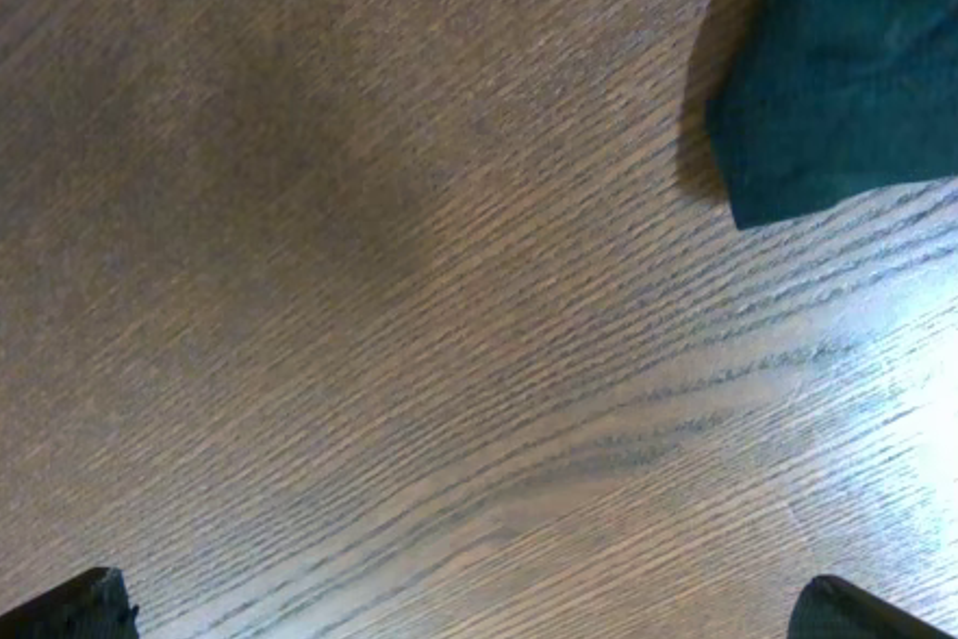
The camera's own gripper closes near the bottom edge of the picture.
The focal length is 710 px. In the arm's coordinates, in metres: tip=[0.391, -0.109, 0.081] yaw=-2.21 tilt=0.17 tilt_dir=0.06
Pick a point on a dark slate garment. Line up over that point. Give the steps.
Dark slate garment: pixel (928, 70)
Spot straight below the gripper: (500, 384)
Error right in the image ≈ 0.085 m
Error up in the image ≈ 0.075 m
Image right, in the arm's axes = (cos(yaw), sin(yaw)) = (cos(-2.21), sin(-2.21)) = (-0.597, -0.803)
Image up, in the arm's axes = (-sin(yaw), cos(yaw)) = (0.803, -0.597)
Move = error right · image right + error up · image up = 0.085 · (-0.597, -0.803) + 0.075 · (0.803, -0.597) = (0.009, -0.113) m
Target = tip + move = (0.391, -0.109) + (0.009, -0.113) = (0.400, -0.222) m
Length of the move = √(0.009² + (-0.113)²) = 0.113 m
Already lined up (within 0.02 m)? 0.113 ≥ 0.02, so no
